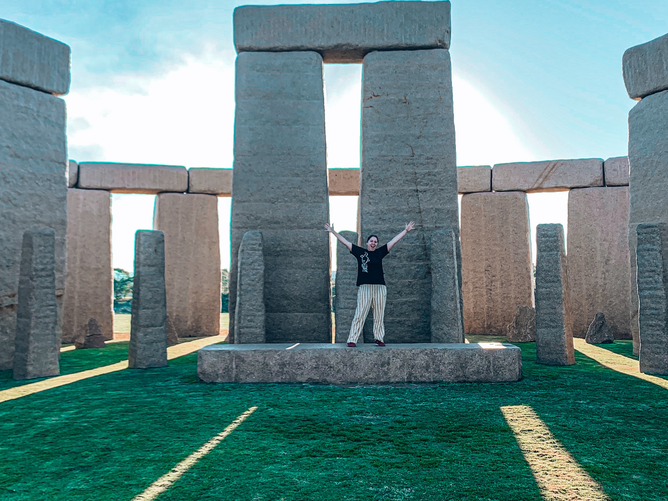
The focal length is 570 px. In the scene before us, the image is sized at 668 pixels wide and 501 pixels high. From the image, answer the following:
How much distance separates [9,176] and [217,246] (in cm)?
513

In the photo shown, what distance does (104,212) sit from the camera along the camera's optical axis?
11332 mm

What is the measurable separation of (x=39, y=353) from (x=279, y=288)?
280 centimetres

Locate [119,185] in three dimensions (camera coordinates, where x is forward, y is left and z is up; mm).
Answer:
(11432, 4275, 1310)

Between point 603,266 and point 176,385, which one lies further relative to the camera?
point 603,266

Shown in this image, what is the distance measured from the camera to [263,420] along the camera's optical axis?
4306mm

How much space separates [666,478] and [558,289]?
3.98 metres

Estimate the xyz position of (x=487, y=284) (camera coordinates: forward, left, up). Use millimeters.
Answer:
(11230, -3005, -663)

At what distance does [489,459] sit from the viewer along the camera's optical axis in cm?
338

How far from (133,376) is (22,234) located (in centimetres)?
232

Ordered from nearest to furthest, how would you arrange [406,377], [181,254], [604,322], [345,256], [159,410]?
[159,410]
[406,377]
[345,256]
[604,322]
[181,254]

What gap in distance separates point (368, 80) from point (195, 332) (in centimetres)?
664

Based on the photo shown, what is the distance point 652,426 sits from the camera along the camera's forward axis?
13.1 feet

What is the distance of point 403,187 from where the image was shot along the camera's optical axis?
7.26 m

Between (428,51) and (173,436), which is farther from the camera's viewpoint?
(428,51)

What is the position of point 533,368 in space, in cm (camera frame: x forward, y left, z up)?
(657, -228, -133)

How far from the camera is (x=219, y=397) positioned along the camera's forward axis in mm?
5123

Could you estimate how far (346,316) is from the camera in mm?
6808

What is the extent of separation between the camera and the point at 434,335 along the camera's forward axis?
6.69 metres

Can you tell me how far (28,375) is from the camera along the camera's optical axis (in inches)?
247

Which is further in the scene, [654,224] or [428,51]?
[428,51]

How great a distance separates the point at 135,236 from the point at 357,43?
3.77 metres

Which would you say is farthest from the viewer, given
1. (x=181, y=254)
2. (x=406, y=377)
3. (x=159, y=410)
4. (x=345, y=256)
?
(x=181, y=254)
